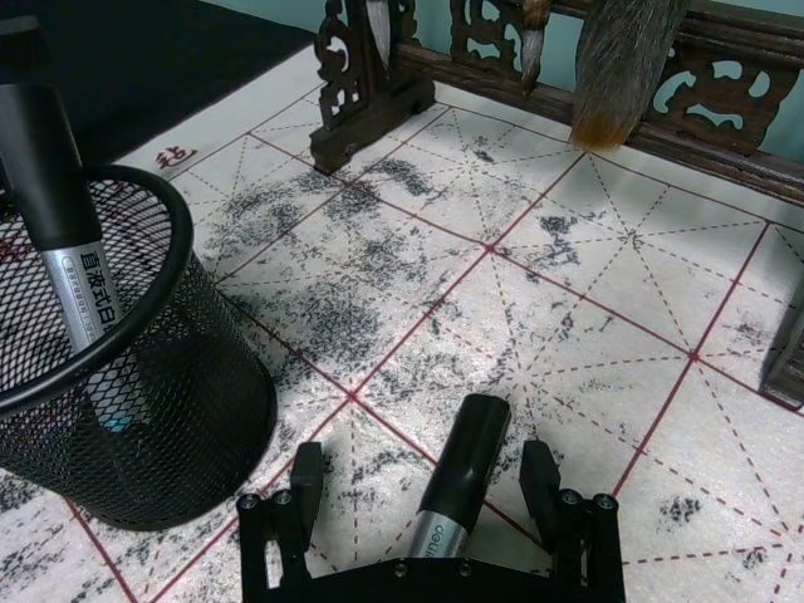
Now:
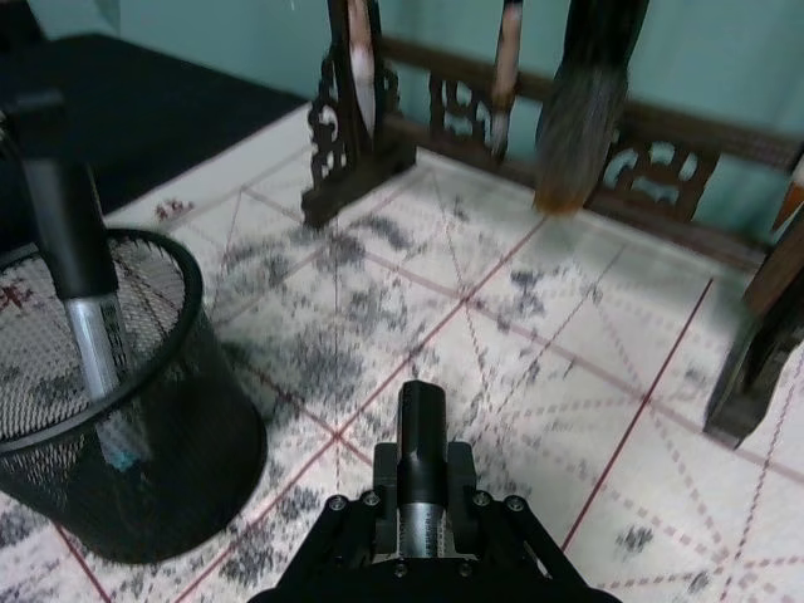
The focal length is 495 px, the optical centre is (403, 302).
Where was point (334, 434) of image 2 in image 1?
[349, 393]
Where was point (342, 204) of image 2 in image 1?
[355, 147]
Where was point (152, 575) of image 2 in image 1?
[158, 542]
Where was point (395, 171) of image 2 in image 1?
[412, 111]
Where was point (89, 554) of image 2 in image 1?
[93, 519]
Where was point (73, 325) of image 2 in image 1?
[53, 277]
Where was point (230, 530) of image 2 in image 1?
[239, 496]
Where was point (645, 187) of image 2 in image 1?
[703, 113]
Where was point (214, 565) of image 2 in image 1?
[222, 533]
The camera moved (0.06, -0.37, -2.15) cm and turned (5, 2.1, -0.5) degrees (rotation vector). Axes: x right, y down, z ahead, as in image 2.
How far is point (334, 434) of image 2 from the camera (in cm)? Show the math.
Match in image 1: (349, 393)
Lens distortion: small
Without the rotation = (349, 393) rotated by (-5, -2.1, 0.5) degrees = (328, 438)
Shift in x = 328 − 334 = -6 px, too small to triangulate
Depth by eye ≈ 22.0 cm
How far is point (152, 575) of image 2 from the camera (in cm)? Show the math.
Match in image 1: (158, 542)
Lens distortion: small
Without the rotation = (158, 542) rotated by (-5, -2.1, 0.5) degrees = (120, 601)
Shift in x = 120 − 152 = -32 px
Pixels from centre = 120 − 403 = -283 px
Depth = (focal length × move right − pixels from centre × move ahead) ÷ shift = (495 × 0.06 − (-283) × (-2.15)) ÷ (-32) = (29.7 − 608.45) ÷ (-32) = -578.75 ÷ (-32) = 18.1 cm
